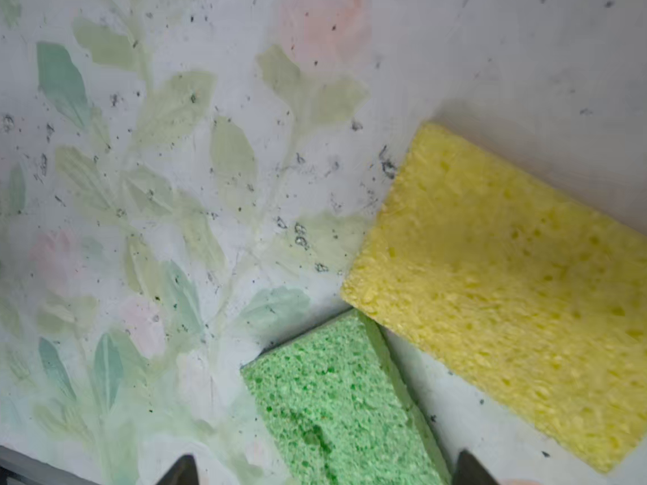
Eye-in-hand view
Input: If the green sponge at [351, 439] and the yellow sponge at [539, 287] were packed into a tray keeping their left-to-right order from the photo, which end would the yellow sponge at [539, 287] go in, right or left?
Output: right
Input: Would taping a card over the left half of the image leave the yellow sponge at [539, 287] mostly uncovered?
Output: yes
